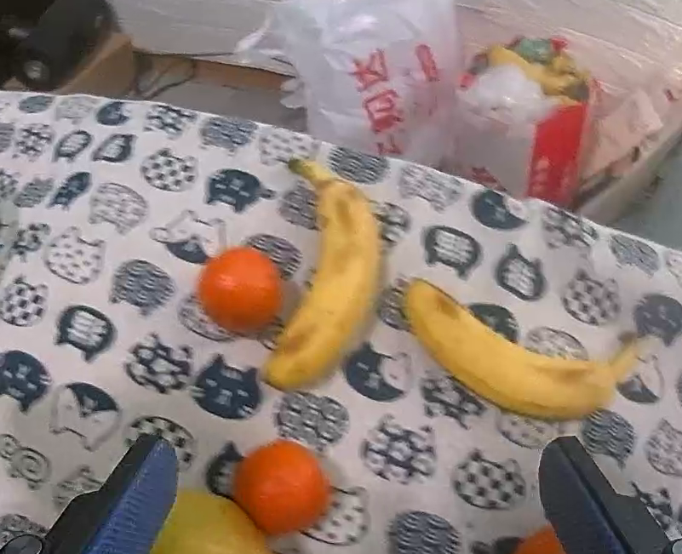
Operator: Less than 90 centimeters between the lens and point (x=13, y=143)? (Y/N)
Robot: Y
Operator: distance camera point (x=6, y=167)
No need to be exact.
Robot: Around 38 centimeters.
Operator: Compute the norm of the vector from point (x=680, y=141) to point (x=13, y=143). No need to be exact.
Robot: About 82 centimeters apart.
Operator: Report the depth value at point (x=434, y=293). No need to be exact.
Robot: The camera is 30 centimeters from point (x=434, y=293).
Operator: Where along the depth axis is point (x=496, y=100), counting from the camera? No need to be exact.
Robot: 60 centimeters, roughly.
